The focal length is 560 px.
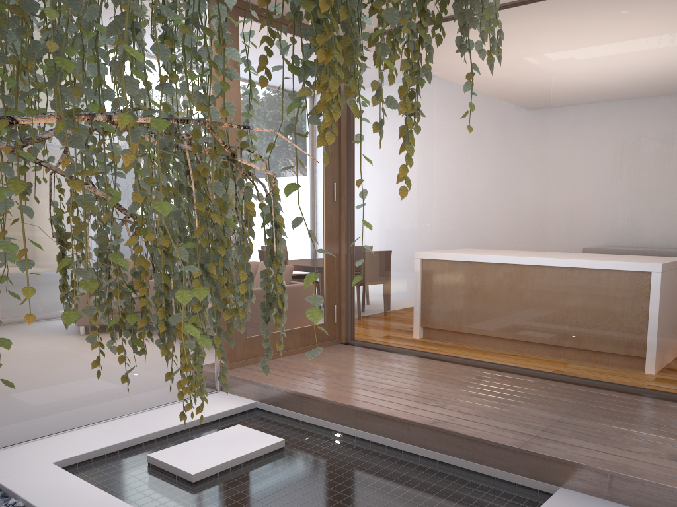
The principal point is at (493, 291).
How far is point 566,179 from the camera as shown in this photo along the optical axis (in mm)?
3546

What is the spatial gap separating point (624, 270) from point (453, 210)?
1.34 m

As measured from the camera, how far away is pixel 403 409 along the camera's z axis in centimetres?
306

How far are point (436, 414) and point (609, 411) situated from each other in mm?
952

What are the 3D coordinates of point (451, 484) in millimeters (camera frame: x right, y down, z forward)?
(-184, 904, 2597)

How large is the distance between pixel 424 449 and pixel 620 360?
1340 mm

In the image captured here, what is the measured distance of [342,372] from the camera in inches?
149

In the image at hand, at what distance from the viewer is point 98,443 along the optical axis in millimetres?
2884

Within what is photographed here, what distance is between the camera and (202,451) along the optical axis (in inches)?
110

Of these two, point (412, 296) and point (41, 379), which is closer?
point (41, 379)

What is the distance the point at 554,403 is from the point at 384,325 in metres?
1.83

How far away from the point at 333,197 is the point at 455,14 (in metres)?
3.74

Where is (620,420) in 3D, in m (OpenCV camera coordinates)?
(0.68, 0.68, 2.94)

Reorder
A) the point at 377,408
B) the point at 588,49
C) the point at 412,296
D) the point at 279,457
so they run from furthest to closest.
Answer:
the point at 412,296 → the point at 588,49 → the point at 377,408 → the point at 279,457

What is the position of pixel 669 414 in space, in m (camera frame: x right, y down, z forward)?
(0.96, 0.68, 3.03)

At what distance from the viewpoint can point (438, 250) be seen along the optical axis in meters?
4.13

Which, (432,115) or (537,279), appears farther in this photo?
(432,115)

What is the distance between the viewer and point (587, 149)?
11.3 ft

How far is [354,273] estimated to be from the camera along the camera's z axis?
4613 mm

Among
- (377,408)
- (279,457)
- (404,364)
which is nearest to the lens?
(279,457)

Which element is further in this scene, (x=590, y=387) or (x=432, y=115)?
(x=432, y=115)

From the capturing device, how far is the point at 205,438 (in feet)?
9.75

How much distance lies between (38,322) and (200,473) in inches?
49.5
